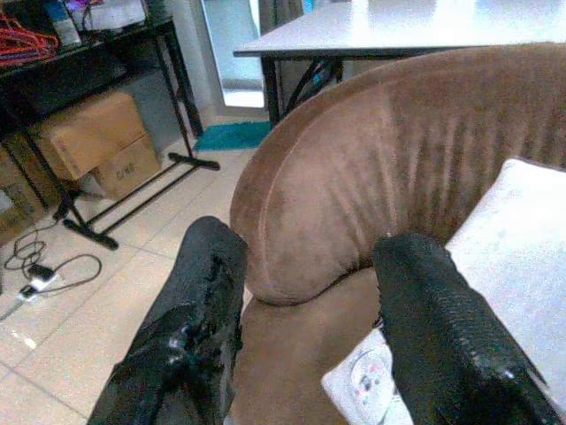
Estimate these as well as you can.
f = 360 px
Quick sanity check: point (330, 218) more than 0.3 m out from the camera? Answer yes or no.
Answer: yes
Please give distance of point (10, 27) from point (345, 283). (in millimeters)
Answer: 1284 mm
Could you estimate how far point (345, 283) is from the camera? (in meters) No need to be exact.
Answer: 0.67 m
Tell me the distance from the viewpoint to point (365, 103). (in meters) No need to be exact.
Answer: 0.61 m
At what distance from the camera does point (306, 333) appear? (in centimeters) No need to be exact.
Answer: 60 cm
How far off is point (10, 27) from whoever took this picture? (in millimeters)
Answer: 1117 mm
